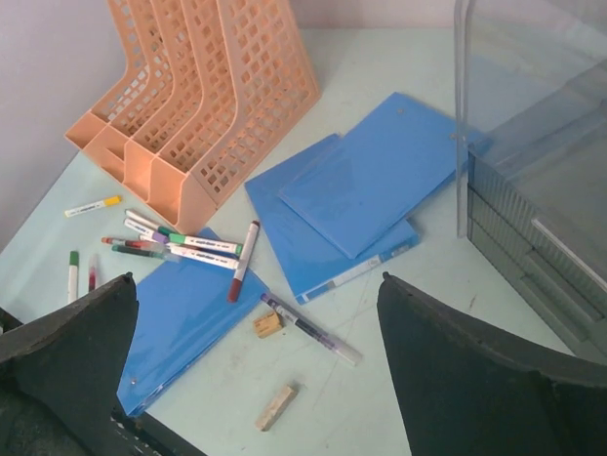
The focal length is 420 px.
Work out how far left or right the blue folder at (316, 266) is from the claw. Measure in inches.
right: 2.7in

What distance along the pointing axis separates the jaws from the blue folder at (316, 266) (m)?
0.212m

